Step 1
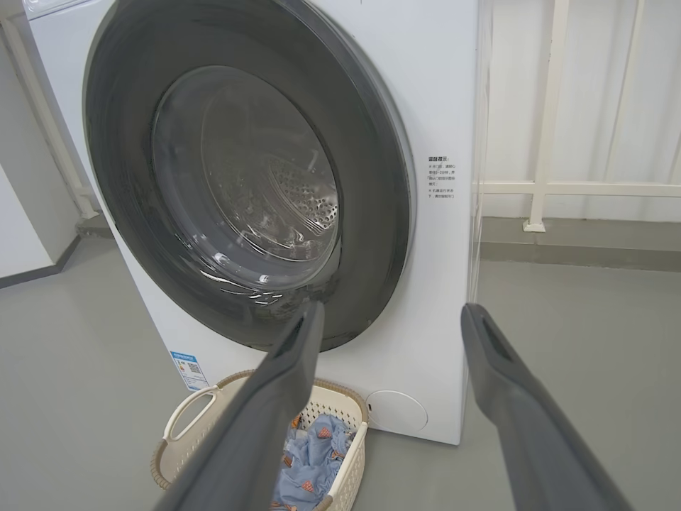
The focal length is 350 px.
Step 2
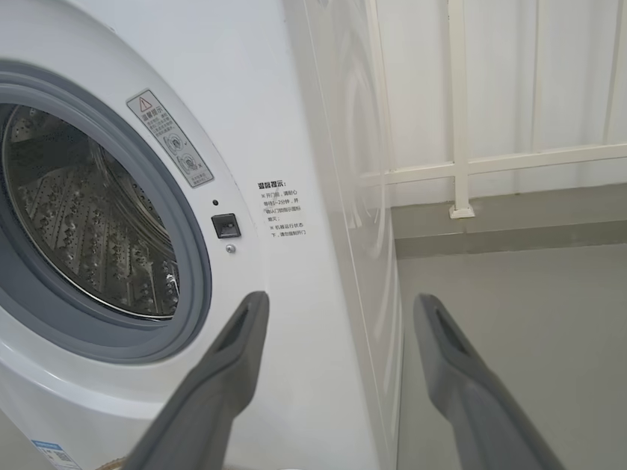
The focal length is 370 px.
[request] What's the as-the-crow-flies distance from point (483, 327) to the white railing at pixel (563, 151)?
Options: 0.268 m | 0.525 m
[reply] 0.525 m
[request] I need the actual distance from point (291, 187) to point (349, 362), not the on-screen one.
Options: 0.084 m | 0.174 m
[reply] 0.174 m
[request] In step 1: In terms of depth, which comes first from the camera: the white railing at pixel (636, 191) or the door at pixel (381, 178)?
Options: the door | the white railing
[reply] the door
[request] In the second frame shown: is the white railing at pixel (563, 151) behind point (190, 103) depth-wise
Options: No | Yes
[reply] Yes
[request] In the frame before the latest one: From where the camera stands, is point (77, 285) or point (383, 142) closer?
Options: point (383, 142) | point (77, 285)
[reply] point (383, 142)
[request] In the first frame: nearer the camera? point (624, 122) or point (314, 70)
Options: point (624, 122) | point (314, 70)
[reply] point (314, 70)
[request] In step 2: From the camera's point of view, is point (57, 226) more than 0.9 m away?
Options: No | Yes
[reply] No
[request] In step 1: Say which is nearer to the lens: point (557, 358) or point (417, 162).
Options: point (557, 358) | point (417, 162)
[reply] point (417, 162)
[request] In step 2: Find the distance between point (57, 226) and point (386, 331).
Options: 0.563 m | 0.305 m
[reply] 0.563 m
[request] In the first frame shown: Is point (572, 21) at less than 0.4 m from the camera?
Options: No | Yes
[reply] No
